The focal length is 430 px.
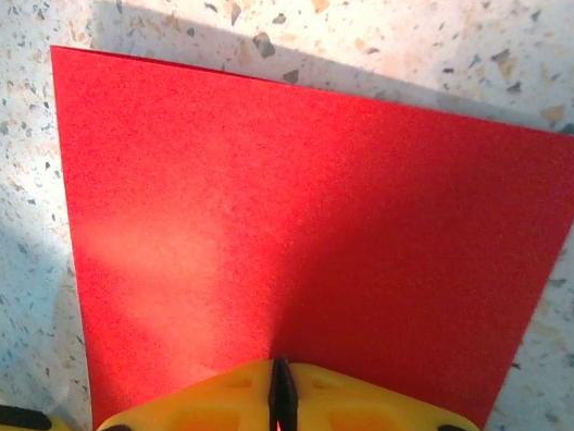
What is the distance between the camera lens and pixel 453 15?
0.204 ft

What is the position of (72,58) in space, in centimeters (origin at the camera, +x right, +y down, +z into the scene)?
(-4.5, -3.3, 8.7)

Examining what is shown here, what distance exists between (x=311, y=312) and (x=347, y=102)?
40 millimetres

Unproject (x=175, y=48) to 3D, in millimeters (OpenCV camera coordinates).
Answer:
(-22, -33, 84)

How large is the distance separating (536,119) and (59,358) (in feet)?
0.46

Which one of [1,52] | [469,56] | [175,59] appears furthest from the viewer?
[1,52]

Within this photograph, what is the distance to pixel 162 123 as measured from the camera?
0.08m

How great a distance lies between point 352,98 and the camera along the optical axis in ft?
0.22

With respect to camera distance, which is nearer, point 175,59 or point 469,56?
point 469,56

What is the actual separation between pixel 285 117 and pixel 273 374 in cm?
4.7

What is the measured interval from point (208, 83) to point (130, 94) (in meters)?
0.02

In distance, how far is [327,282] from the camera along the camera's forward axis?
0.08 metres

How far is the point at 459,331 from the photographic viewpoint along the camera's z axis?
0.07 metres

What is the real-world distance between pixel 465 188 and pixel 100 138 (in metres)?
0.07

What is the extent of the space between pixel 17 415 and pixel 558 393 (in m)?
0.14

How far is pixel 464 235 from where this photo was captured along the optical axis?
6.7cm

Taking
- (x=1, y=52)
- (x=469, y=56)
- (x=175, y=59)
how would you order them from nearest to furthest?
1. (x=469, y=56)
2. (x=175, y=59)
3. (x=1, y=52)

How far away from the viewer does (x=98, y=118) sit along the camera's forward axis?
90 millimetres

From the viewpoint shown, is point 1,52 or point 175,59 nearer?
point 175,59

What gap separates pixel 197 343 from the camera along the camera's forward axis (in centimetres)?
9.8

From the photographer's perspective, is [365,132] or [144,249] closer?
[365,132]

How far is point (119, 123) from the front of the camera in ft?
0.29

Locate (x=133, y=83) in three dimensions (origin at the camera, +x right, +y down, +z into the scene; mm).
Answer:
(-30, -26, 84)
